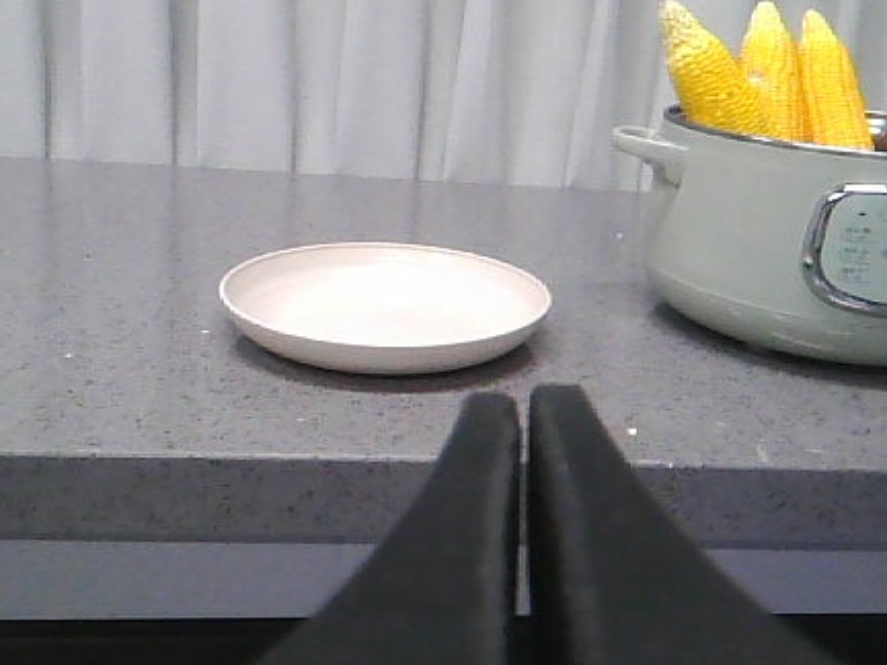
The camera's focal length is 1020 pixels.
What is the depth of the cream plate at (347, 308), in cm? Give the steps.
Actual size ≈ 18.1 cm
Endpoints: (228, 308), (547, 308)
Size in the image = 547 − 228 = 319 px
Distance from the camera = focal length × actual size / size in the image = 1020 × 18.1 / 319 = 57.9 cm
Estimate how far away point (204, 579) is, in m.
0.460
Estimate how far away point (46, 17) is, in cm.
99.6
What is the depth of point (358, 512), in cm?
45.6
